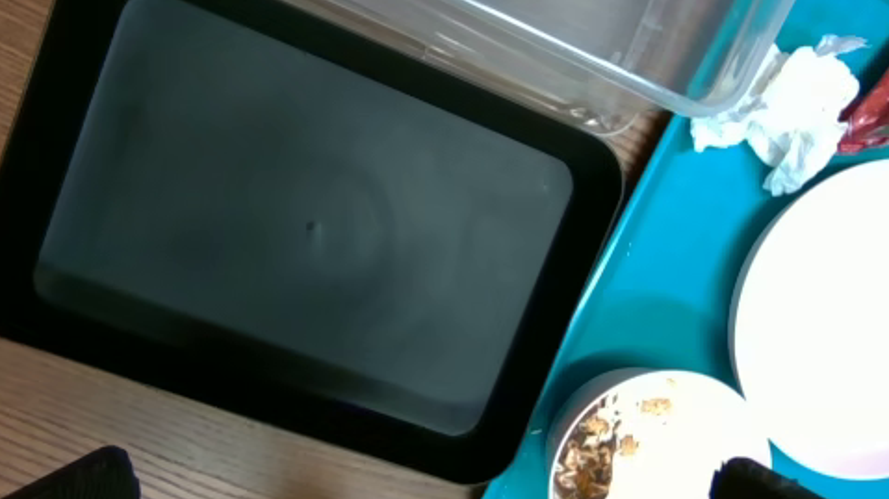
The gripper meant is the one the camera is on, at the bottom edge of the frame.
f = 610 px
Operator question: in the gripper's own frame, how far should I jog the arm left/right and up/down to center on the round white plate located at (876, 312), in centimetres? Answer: right by 26.9 centimetres and down by 10.8 centimetres
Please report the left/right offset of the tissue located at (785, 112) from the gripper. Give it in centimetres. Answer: right by 18.7 centimetres
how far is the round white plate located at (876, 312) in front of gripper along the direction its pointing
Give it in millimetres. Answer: roughly 239 millimetres
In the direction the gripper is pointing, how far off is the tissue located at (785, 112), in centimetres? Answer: roughly 24.6 centimetres
